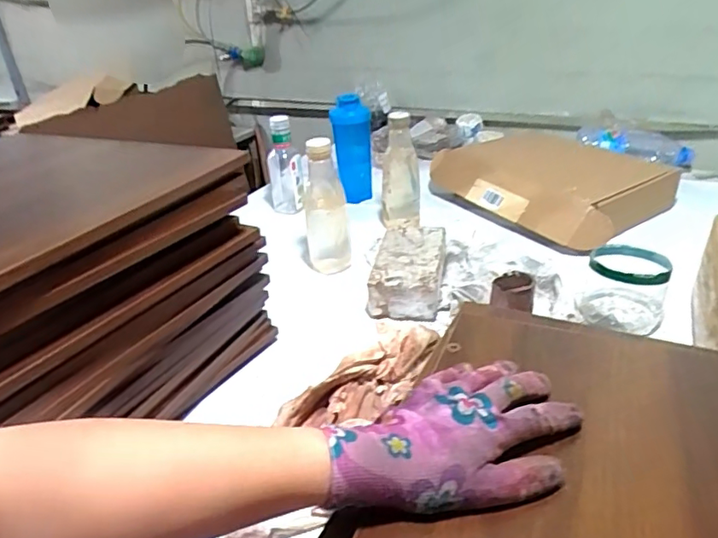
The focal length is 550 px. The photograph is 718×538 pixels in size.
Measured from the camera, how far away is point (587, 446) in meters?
0.394

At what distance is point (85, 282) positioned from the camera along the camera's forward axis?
47.1 cm

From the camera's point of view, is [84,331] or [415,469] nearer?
[415,469]

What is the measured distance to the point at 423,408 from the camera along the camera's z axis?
1.271 feet

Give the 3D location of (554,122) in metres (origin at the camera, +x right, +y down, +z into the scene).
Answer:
(0.552, -0.414, 1.554)

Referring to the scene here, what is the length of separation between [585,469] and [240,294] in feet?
1.525

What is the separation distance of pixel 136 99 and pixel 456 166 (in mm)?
1289

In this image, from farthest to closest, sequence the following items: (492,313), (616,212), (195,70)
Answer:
(195,70) → (616,212) → (492,313)

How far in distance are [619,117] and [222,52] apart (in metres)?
1.715

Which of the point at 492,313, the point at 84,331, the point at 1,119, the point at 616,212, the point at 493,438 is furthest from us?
the point at 1,119

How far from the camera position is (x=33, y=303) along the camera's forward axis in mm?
421

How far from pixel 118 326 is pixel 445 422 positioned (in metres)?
0.330

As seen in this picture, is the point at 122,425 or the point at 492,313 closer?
the point at 122,425

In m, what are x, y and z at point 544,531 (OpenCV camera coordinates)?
(0.112, 0.159, 0.331)

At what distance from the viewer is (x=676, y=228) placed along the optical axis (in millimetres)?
1157

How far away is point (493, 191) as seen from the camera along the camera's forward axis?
1.140 m

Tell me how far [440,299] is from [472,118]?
2.630 feet

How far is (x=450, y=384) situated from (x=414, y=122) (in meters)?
1.302

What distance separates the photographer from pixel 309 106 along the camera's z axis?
2.074 meters

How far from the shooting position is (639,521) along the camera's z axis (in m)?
0.335

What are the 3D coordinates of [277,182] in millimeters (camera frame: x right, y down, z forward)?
(-236, -251, 1590)

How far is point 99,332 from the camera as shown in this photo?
509 mm

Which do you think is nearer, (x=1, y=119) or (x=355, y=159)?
(x=355, y=159)
